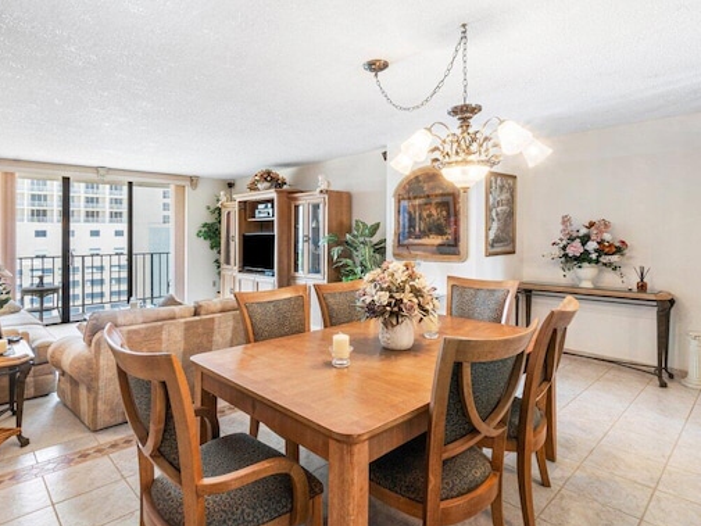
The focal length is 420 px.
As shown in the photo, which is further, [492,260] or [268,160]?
[268,160]

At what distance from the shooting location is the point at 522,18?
2.03 metres

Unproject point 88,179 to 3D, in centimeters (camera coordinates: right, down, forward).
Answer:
(-392, -125, 597)

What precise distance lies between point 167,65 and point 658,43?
9.09ft

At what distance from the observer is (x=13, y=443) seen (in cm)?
253

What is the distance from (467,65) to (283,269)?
12.7 ft

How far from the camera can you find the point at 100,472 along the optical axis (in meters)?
2.26

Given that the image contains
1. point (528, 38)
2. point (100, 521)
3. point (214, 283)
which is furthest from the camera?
point (214, 283)

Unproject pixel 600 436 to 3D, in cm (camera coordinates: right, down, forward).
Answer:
(162, 113, 288)

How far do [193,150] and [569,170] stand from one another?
418 cm

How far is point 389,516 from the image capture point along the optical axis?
6.62 feet

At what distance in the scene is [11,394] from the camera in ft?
9.32

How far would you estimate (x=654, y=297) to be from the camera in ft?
12.3

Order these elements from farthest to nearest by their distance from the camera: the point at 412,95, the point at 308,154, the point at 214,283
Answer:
1. the point at 214,283
2. the point at 308,154
3. the point at 412,95

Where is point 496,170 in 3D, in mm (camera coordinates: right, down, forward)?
(1533, -995, 4541)

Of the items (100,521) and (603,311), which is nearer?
(100,521)

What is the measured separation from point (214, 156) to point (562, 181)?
4063 mm

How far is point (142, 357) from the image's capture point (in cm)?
113

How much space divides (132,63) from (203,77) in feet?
1.39

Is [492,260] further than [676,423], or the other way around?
[492,260]

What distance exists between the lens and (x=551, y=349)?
2010 mm

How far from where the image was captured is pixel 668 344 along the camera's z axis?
3975 millimetres

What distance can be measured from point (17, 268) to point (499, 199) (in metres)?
6.51
